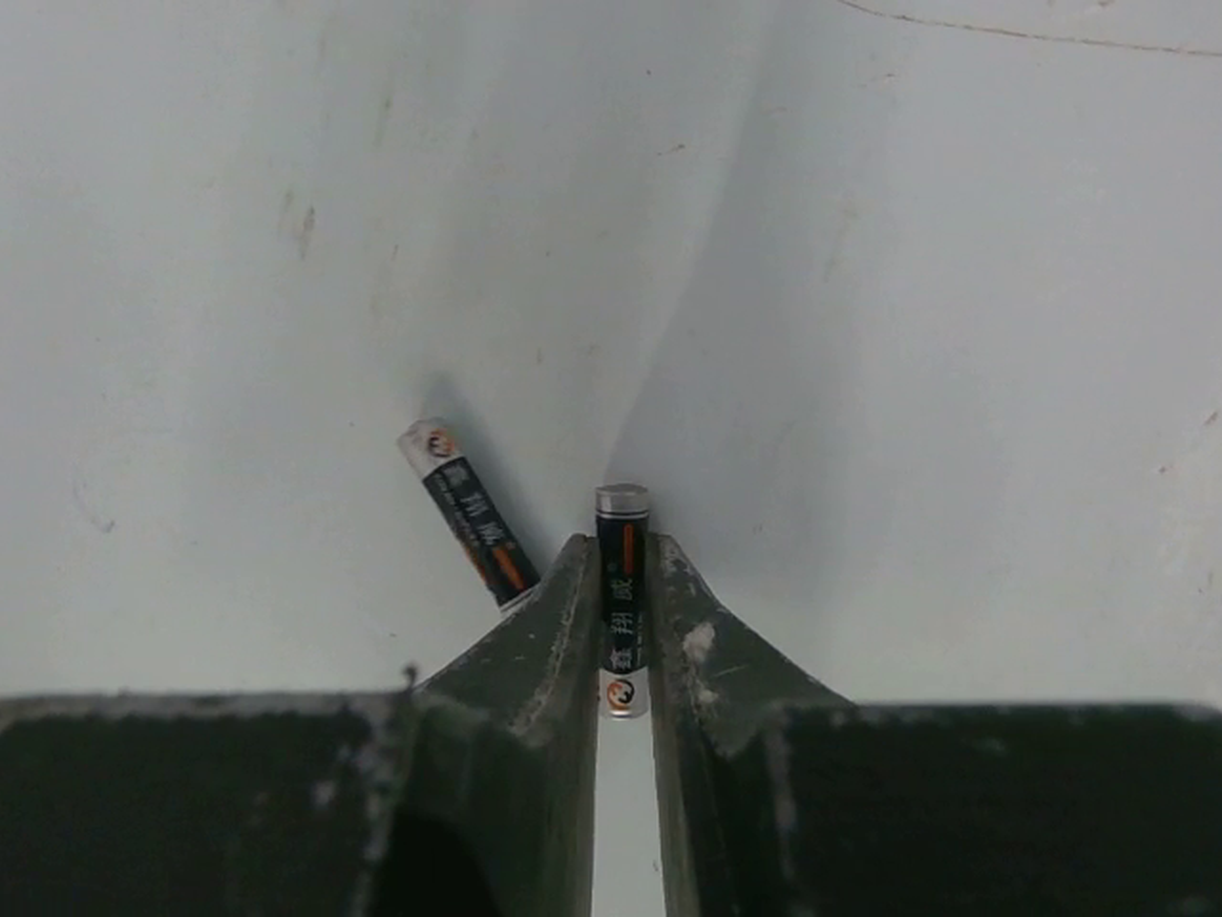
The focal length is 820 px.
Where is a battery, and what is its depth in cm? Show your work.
Position in the image: (619, 497)
Opposite edges: (622, 484), (622, 717)
Apparent span = 717 - 484 = 233 px
Real span ≈ 4.3 cm
Distance from the camera = focal length * real span / apparent span = 820 * 4.3 / 233 = 15.1 cm
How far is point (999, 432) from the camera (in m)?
0.125
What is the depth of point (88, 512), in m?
0.194
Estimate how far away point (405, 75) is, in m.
0.151
